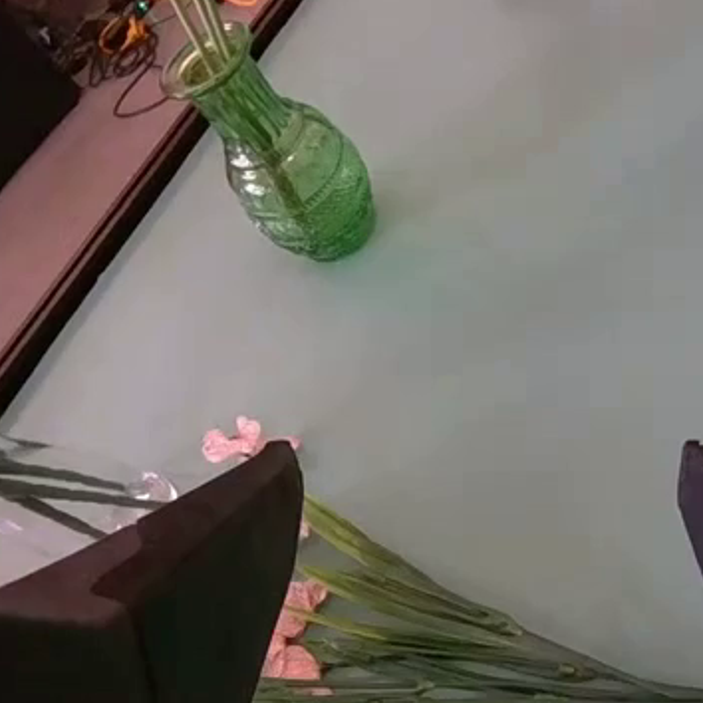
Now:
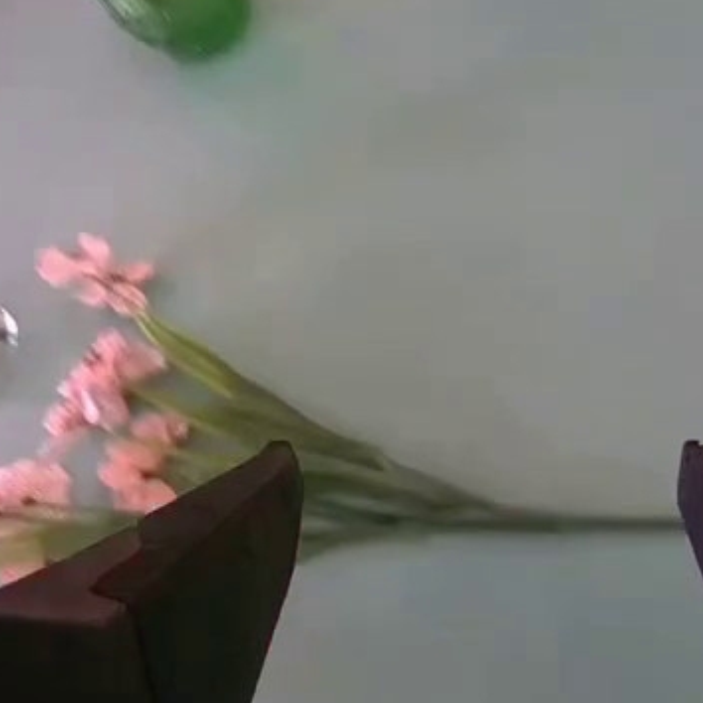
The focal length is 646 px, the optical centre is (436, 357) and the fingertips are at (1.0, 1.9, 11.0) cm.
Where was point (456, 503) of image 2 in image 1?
[590, 675]
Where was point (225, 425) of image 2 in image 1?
[359, 591]
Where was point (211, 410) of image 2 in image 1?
[346, 575]
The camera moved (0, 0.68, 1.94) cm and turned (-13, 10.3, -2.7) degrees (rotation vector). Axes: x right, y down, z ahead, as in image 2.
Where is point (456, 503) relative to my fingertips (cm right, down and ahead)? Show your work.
In image 1: (590, 675)
Lens distortion: small
With the camera's turn undone = (590, 675) rotated by (13, -10.3, 2.7) degrees = (453, 507)
Parallax in y = 507 − 503 = 4 px, too small to triangulate
Depth by eye ≈ 25.3 cm
Right of the camera = (x − centre x) × depth ÷ focal length = (456 − 436) × 25.3 ÷ 646 = 0.8 cm
Down from the camera = (y − centre y) × depth ÷ focal length = (503 − 357) × 25.3 ÷ 646 = 5.7 cm
From the fingertips = (right, down, depth) − fingertips = (0.8, 5.7, 25.3) − (1.0, 1.9, 11.0) = (-0.2, 3.8, 14.3) cm
Between the fingers? no
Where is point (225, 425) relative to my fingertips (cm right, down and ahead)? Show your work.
In image 1: (359, 591)
Lens distortion: small, but there's too little parallax to triangulate reliably
Depth by eye ≈ 27.2 cm
Right of the camera = (x − centre x) × depth ÷ focal length = (225 − 436) × 27.2 ÷ 646 = -8.9 cm
Down from the camera = (y − centre y) × depth ÷ focal length = (425 − 357) × 27.2 ÷ 646 = 2.9 cm
From the fingertips = (right, down, depth) − fingertips = (-8.9, 2.9, 27.2) − (1.0, 1.9, 11.0) = (-9.9, 1.0, 16.2) cm
Between the fingers? no
